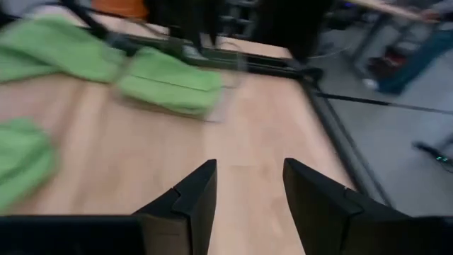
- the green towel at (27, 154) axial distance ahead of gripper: 0.196 m
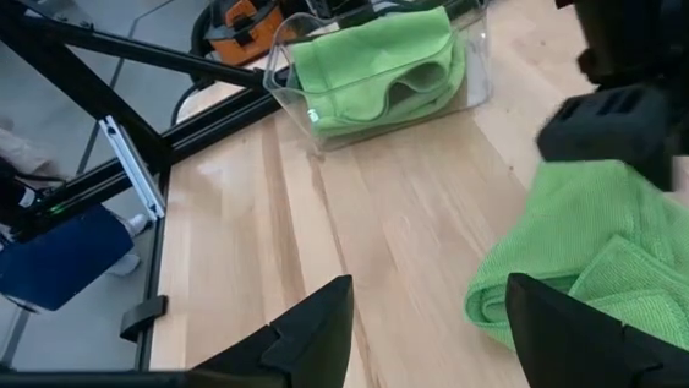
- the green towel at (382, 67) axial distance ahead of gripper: 0.387 m
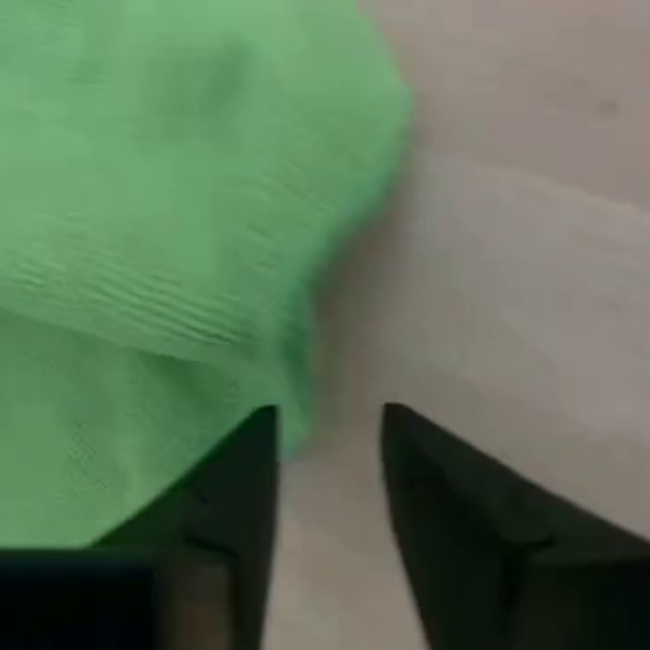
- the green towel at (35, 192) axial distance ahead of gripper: 0.065 m
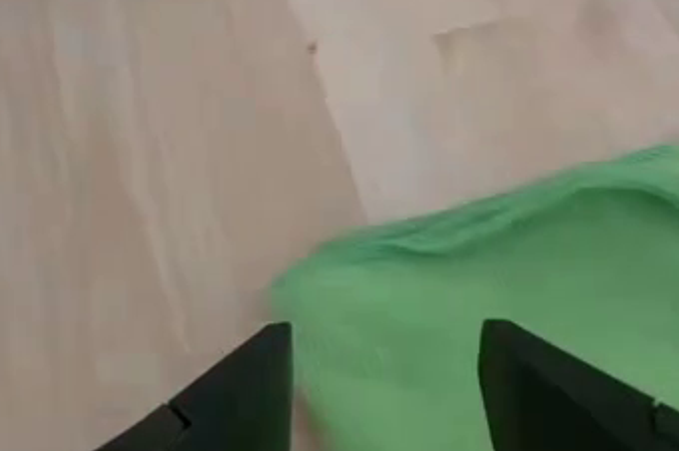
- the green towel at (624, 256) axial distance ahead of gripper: 0.094 m
